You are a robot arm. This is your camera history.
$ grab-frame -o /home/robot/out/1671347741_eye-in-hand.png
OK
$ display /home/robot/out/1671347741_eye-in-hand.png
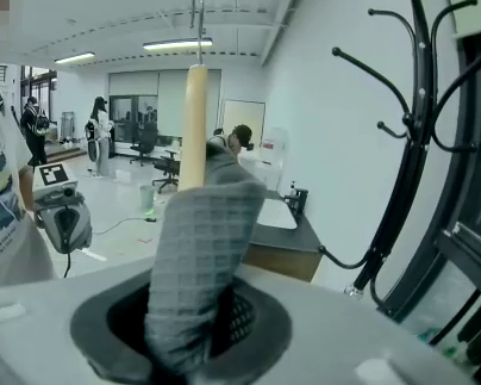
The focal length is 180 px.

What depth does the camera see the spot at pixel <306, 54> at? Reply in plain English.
The camera is separated from the spot at pixel <306, 54> by 1.41 metres.

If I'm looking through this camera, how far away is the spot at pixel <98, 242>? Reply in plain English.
In this image, the depth of the spot at pixel <98, 242> is roughly 1.52 metres.

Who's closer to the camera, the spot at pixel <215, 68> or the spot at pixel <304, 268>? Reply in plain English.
In the comparison between the spot at pixel <215, 68> and the spot at pixel <304, 268>, the closer to the camera is the spot at pixel <304, 268>.

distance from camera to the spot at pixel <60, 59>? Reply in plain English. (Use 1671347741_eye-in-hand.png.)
The distance from the camera to the spot at pixel <60, 59> is 1.96 metres.

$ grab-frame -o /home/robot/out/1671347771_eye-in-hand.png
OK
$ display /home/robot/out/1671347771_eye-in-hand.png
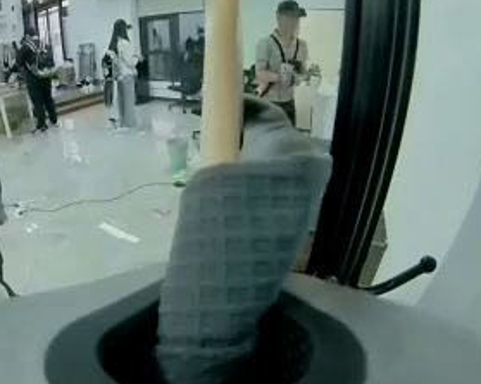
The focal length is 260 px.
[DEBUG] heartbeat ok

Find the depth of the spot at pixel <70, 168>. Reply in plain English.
The depth at the spot at pixel <70, 168> is 2.59 metres.

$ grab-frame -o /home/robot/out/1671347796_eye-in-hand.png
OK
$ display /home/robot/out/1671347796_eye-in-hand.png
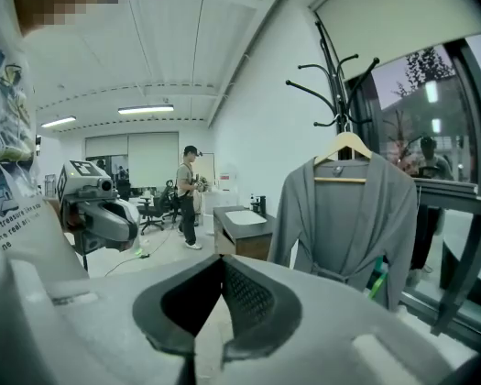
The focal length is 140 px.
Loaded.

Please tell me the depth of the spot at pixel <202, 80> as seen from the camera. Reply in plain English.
The spot at pixel <202, 80> appears at a camera distance of 2.02 metres.

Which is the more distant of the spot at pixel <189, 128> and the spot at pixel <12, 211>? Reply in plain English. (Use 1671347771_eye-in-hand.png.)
Comparing how far the spot at pixel <189, 128> and the spot at pixel <12, 211> are from the camera, the farther is the spot at pixel <189, 128>.

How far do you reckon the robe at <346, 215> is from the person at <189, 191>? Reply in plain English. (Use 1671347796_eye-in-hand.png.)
The estimated distance from the person at <189, 191> to the robe at <346, 215> is 1.86 metres.

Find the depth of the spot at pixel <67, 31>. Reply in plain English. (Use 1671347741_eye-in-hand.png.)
The picture puts the spot at pixel <67, 31> at a depth of 1.39 metres.

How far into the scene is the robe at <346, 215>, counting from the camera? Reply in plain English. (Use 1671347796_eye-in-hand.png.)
The camera's distance to the robe at <346, 215> comes out to 0.41 metres.

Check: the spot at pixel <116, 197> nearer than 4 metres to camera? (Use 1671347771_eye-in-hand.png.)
yes

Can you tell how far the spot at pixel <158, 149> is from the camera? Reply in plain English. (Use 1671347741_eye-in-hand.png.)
The picture puts the spot at pixel <158, 149> at a depth of 4.35 metres.

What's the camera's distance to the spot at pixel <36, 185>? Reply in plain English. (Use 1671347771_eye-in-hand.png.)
In camera coordinates, the spot at pixel <36, 185> has a depth of 2.26 metres.

